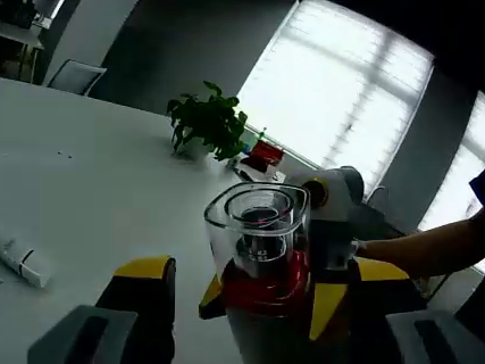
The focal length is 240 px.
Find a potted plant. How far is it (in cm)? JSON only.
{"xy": [210, 120], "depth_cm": 96.9}
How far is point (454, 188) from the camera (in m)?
2.031
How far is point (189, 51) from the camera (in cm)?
274.2
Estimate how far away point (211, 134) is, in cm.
97.0
